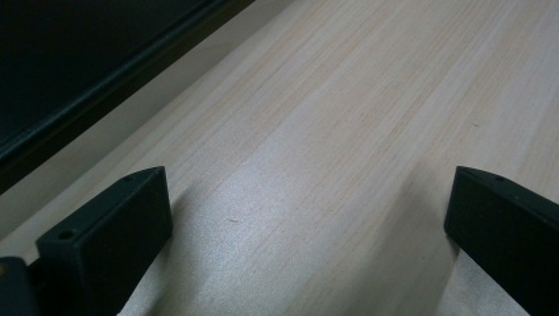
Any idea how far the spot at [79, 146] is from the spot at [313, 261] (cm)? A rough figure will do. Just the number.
13
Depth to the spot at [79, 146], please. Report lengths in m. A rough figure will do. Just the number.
0.15
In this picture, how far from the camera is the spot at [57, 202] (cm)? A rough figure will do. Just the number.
14
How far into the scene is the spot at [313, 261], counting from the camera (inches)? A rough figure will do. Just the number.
5
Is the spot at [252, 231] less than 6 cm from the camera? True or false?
False
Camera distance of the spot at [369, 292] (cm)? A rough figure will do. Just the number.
12
